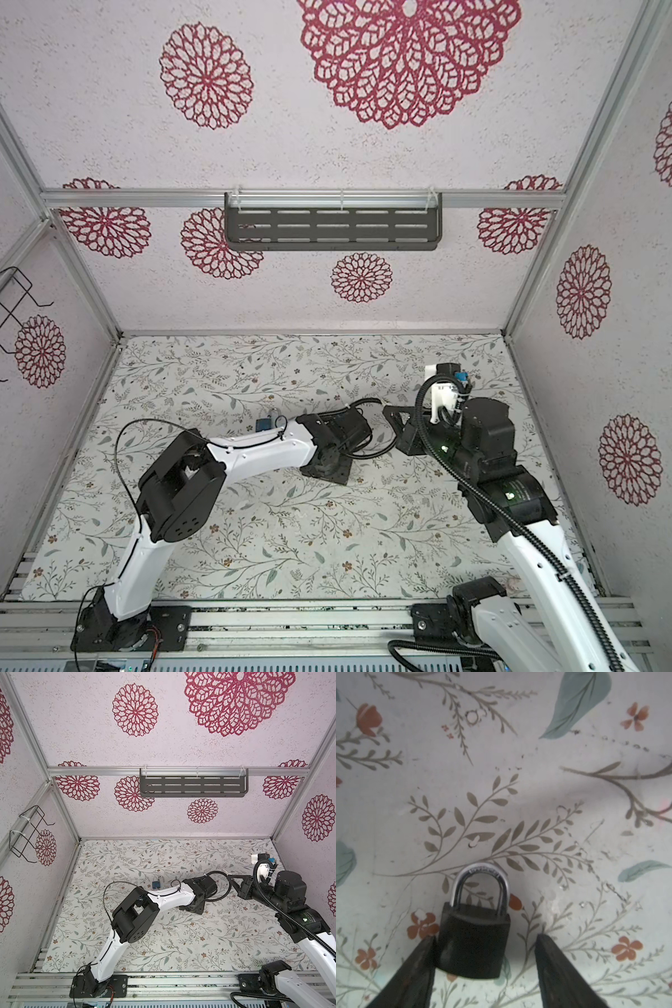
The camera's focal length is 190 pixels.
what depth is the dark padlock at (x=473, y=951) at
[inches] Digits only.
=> 3.2
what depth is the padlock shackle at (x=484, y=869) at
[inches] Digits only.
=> 3.5
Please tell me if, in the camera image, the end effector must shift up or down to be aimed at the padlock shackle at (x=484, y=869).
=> up
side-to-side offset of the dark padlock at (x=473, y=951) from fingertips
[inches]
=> left by 0.2
